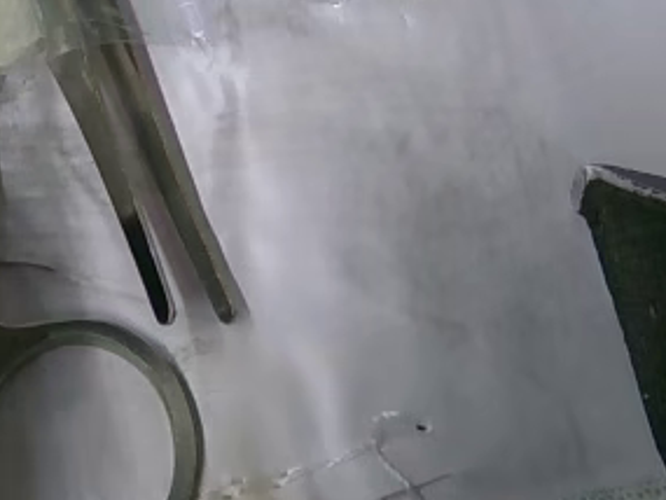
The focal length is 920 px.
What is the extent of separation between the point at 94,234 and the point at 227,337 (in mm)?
18

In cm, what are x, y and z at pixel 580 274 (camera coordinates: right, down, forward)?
(2.5, 0.2, 10.2)

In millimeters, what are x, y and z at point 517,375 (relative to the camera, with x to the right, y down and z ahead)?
(18, 12, 96)

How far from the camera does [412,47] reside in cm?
11.5

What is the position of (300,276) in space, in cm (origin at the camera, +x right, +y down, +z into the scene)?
(-0.4, 0.3, 9.8)

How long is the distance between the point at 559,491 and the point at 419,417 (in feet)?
0.04

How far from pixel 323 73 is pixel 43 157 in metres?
0.04

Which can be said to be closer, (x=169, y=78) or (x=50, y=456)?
(x=50, y=456)

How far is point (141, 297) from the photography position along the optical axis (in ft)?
0.31

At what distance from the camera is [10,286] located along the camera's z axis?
0.09 m

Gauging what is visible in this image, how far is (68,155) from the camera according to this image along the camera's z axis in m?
0.10

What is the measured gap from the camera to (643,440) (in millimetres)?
94

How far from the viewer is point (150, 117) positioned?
104 millimetres

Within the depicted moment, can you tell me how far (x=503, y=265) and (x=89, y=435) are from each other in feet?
0.15

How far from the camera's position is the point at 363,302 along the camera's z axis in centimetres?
9.8

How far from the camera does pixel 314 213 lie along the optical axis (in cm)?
10.1

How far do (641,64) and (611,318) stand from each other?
3.6 cm

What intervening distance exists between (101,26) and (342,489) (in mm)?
60

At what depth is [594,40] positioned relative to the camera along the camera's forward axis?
4.70 inches

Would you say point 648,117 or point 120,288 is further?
point 648,117
